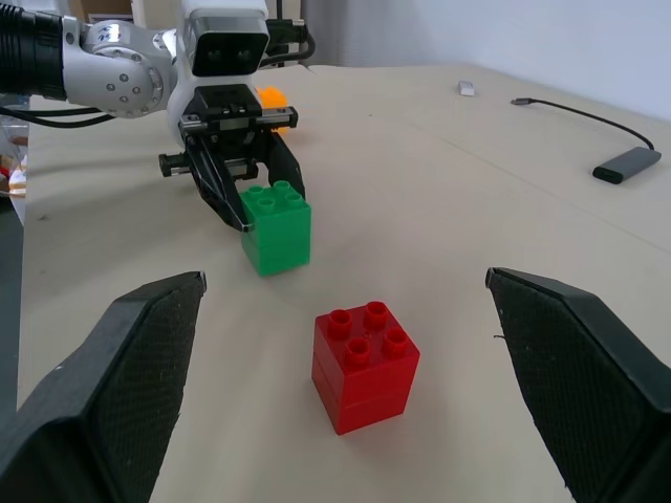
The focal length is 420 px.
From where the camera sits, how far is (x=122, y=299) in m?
0.076

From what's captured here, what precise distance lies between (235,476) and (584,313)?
0.132 metres

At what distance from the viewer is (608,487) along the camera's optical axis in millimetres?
62

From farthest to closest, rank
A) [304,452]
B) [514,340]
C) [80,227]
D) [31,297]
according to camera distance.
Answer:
[80,227]
[31,297]
[304,452]
[514,340]

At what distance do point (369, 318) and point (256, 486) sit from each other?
0.245ft

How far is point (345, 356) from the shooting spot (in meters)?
0.153

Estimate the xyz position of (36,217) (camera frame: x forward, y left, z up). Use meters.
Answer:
(0.283, 0.204, 0.022)

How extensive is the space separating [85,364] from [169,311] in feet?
0.069

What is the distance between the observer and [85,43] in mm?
284

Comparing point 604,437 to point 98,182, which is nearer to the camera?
point 604,437

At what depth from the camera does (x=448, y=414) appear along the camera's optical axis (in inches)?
6.86

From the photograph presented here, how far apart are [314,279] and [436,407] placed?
0.334ft

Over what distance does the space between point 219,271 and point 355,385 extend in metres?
0.125

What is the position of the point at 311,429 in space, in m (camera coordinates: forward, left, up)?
(0.167, 0.007, -0.074)

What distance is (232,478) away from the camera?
0.487ft

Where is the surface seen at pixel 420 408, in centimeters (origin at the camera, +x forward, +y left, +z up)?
(17.8, -4.0, -6.9)

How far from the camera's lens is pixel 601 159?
442 mm

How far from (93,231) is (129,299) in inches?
9.22

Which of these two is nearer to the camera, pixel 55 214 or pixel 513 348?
pixel 513 348

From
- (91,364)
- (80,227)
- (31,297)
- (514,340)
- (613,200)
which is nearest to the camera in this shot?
(91,364)

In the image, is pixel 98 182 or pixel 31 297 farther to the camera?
pixel 98 182

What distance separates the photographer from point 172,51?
11.57 inches

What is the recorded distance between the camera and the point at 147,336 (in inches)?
2.75
